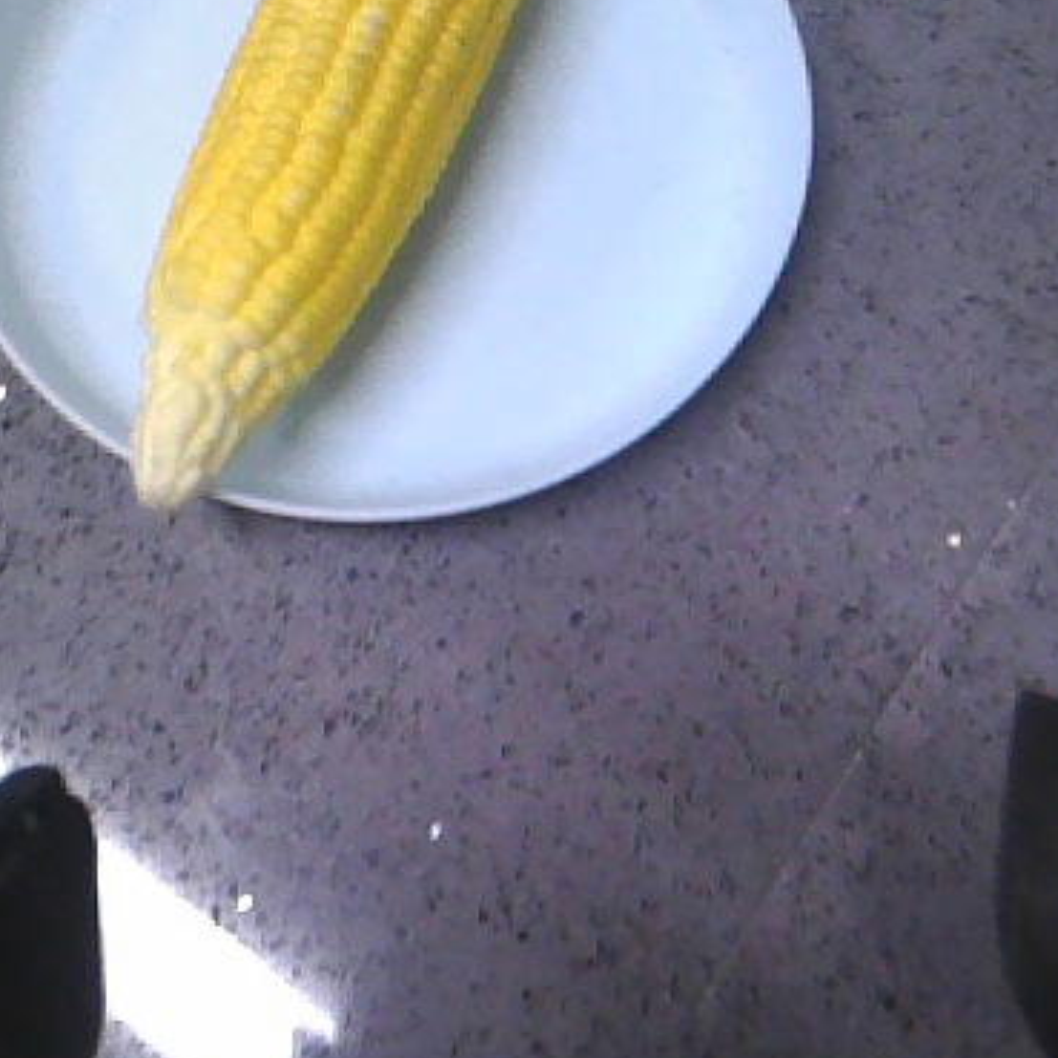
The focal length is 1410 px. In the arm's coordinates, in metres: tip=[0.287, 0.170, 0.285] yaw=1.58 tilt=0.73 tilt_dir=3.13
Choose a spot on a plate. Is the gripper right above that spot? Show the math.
Plate: at (594, 253)
Where the gripper would land: (558, 956)
Error right in the image ≈ 0.011 m
Error up in the image ≈ 0.147 m
Image right, in the arm's axes = (cos(yaw), sin(yaw)) = (cos(1.58), sin(1.58)) = (-0.009, 1.000)
Image up, in the arm's axes = (-sin(yaw), cos(yaw)) = (-1.000, -0.009)
Move = error right · image right + error up · image up = 0.011 · (-0.009, 1.000) + 0.147 · (-1.000, -0.009) = (-0.147, 0.010) m
Goal = tip + move = (0.287, 0.170) + (-0.147, 0.010) = (0.140, 0.180) m
Length of the move = √((-0.147)² + 0.010²) = 0.147 m
Lined up (within 0.02 m)? 0.147 ≥ 0.02, so no
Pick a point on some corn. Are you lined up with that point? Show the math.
Corn: at (379, 30)
Where the gripper would land: (558, 956)
Error right in the image ≈ -0.031 m
Error up in the image ≈ 0.169 m
Image right, in the arm's axes = (cos(yaw), sin(yaw)) = (cos(1.58), sin(1.58)) = (-0.009, 1.000)
Image up, in the arm's axes = (-sin(yaw), cos(yaw)) = (-1.000, -0.009)
Move = error right · image right + error up · image up = -0.031 · (-0.009, 1.000) + 0.169 · (-1.000, -0.009) = (-0.169, -0.033) m
Goal = tip + move = (0.287, 0.170) + (-0.169, -0.033) = (0.118, 0.137) m
Length of the move = √((-0.169)² + (-0.033)²) = 0.172 m
Lined up (within 0.02 m)? 0.172 ≥ 0.02, so no
